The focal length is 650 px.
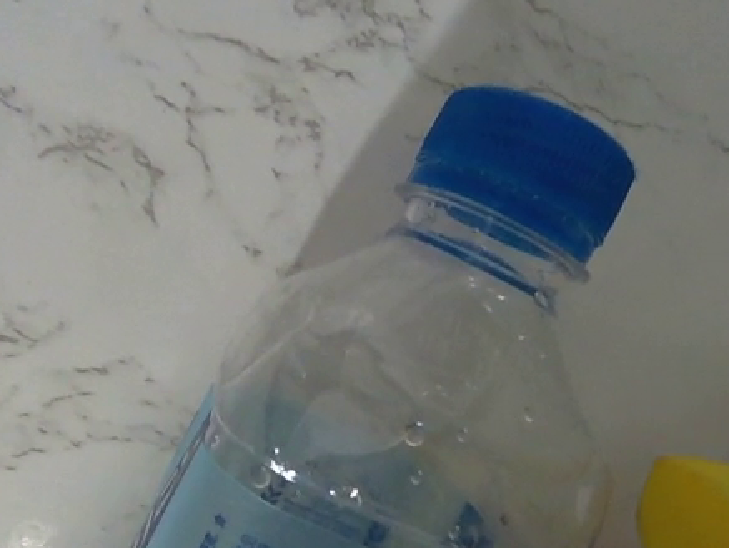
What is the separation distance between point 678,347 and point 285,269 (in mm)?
86

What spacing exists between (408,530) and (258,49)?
0.091 meters

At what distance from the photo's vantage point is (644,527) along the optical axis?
0.098 m

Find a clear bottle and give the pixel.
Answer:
(408, 437)

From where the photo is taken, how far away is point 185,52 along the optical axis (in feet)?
0.408

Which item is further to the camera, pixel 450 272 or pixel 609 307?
pixel 609 307

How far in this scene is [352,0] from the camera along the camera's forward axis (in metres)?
0.129

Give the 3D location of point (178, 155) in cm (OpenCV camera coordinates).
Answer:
(-3.7, -2.3, 12.6)

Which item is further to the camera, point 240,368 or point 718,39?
point 718,39

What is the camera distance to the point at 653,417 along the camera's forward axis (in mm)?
146

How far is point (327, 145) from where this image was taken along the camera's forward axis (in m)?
0.130

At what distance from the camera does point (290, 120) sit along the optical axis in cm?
12.9

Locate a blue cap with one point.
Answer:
(525, 162)

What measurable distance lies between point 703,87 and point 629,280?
1.67 inches

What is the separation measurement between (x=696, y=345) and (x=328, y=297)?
82 millimetres

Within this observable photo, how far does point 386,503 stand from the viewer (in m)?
0.090

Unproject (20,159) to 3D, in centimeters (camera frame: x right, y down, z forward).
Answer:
(-6.7, -2.2, 12.1)

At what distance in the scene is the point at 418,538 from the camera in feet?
0.290
